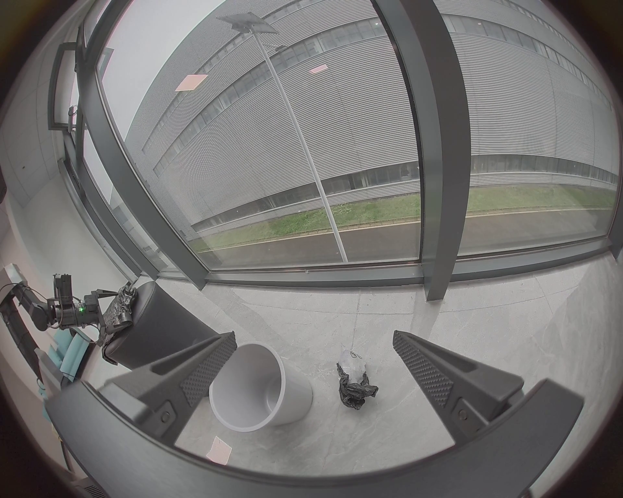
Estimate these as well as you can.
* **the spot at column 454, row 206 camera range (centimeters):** 29
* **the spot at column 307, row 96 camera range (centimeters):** 36
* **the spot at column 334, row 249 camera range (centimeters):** 71
